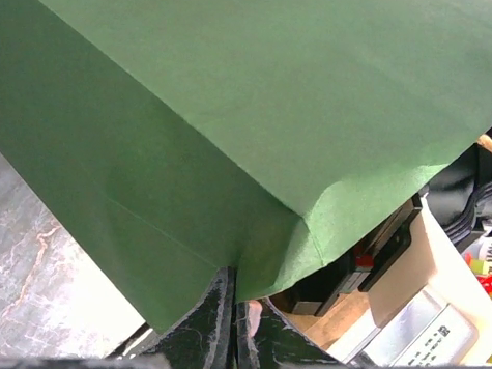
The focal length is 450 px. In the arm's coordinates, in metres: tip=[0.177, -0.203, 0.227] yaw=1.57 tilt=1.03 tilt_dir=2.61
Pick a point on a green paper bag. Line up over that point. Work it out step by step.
Green paper bag: at (222, 108)
Spot straight below the gripper: (35, 232)
Offset right in the image: about -0.013 m, ignoring height (the point only appears right of the landing spot because of the viewpoint)
Offset up in the image: about 0.052 m
Image right, in the arm's axes = (cos(yaw), sin(yaw)) = (cos(1.57), sin(1.57)) = (0.001, 1.000)
Image up, in the arm's axes = (-sin(yaw), cos(yaw)) = (-1.000, 0.001)
Move = offset right * image right + offset up * image up = -0.013 * (0.001, 1.000) + 0.052 * (-1.000, 0.001) = (-0.052, -0.013) m
New position = tip + move = (0.177, -0.203) + (-0.052, -0.013) = (0.125, -0.216) m
Length of the move = sqrt((-0.052)^2 + (-0.013)^2) = 0.054 m
Lined up before the move (within 0.02 m)? 0.054 >= 0.02, so no
